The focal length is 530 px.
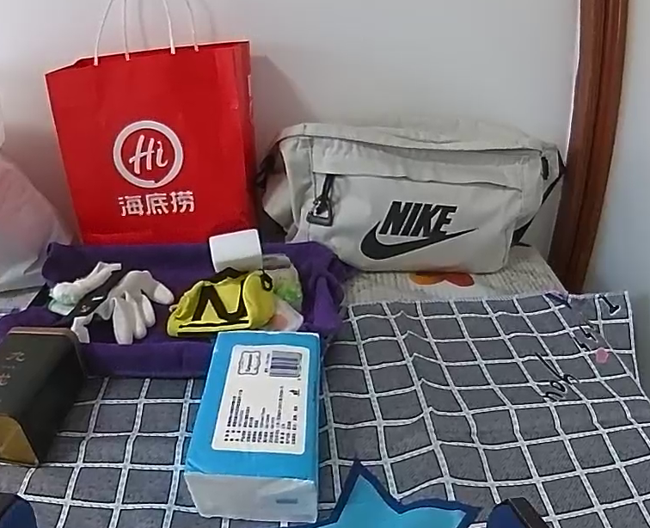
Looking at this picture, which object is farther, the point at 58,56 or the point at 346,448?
the point at 58,56

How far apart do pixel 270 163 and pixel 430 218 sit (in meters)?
0.223

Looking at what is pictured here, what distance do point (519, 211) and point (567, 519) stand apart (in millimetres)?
402

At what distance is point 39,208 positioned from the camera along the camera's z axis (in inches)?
23.81

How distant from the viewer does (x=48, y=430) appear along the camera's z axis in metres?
0.391

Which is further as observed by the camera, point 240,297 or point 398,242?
point 398,242

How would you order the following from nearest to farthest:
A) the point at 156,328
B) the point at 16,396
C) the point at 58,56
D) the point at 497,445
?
the point at 16,396 → the point at 497,445 → the point at 156,328 → the point at 58,56

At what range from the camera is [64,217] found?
716mm

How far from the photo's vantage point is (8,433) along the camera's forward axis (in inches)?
14.00

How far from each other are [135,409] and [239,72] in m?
0.382

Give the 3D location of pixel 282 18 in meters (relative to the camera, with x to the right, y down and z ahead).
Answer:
(-0.047, -0.326, 0.647)

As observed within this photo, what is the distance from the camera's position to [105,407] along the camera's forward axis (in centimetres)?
44.0

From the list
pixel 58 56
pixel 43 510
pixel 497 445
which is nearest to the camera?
pixel 43 510

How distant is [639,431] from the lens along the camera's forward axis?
1.374 feet

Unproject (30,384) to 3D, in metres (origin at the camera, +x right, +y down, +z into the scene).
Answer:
(-0.240, 0.093, 0.378)

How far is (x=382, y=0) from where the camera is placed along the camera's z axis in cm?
64.6

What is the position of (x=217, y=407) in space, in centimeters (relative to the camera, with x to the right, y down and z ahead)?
(-7.8, 10.4, 37.3)

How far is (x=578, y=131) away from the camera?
2.381 ft

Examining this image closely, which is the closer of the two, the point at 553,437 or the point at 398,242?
the point at 553,437

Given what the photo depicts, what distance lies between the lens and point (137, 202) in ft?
2.036

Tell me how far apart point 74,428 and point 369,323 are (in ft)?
1.034

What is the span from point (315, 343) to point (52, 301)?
1.055 ft

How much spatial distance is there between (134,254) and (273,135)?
249 millimetres
